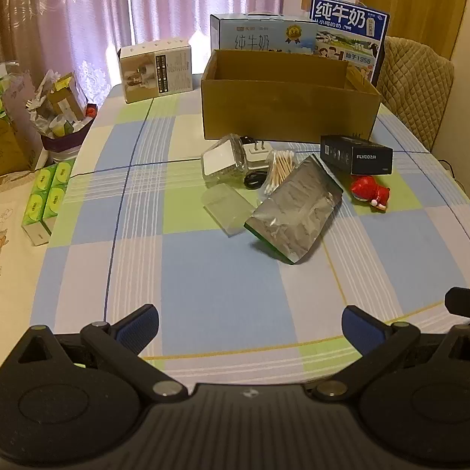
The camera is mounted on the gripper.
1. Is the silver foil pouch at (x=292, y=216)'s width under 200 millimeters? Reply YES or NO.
YES
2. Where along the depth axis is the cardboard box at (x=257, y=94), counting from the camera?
Roughly 434 millimeters.
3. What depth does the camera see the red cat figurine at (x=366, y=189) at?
About 401 millimeters.
